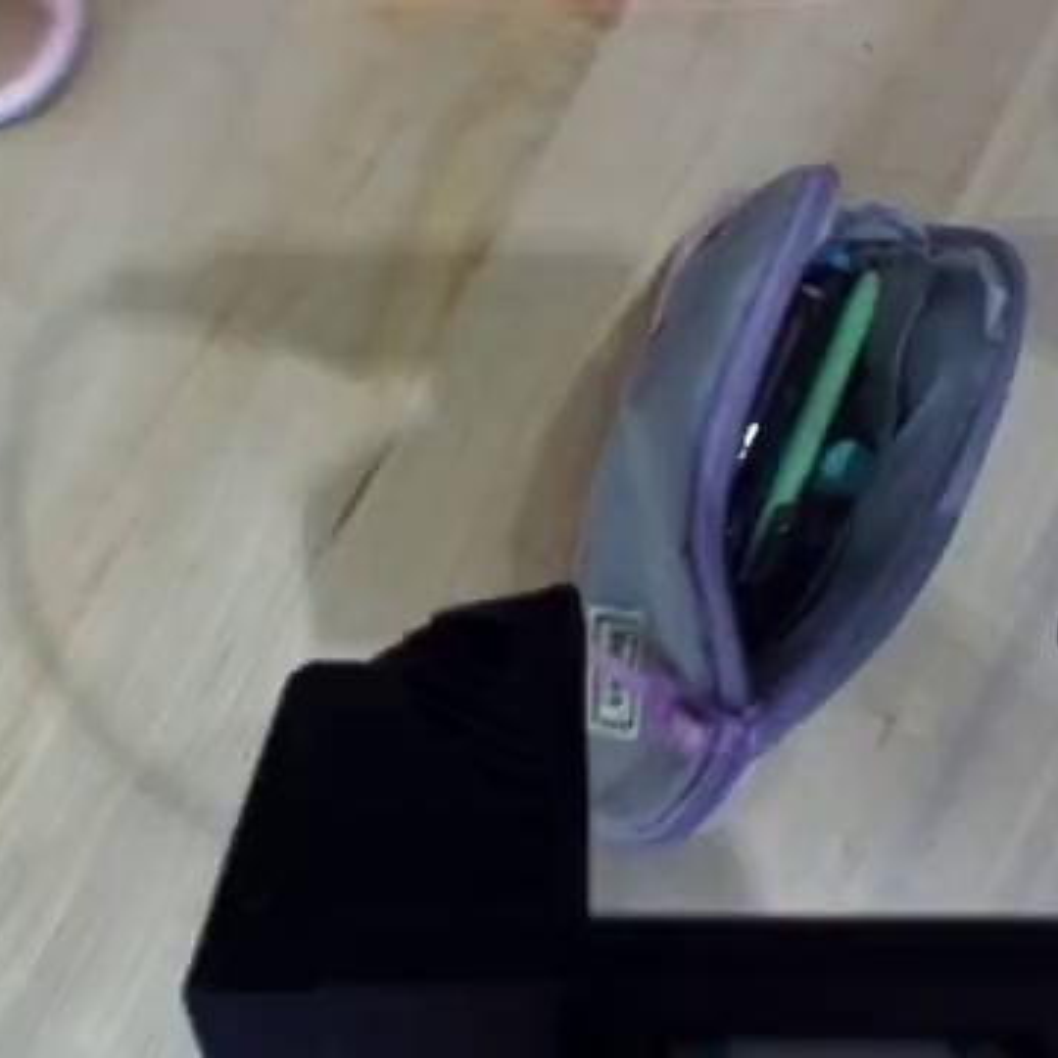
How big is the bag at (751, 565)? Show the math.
Actual span ≈ 21.0 cm
Opposite edges: (650, 838), (883, 210)
Span in pixels = √((883 − 650)² + (838 − 210)²) = 670 px
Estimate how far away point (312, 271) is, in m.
0.355
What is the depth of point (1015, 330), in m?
0.305
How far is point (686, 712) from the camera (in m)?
0.302
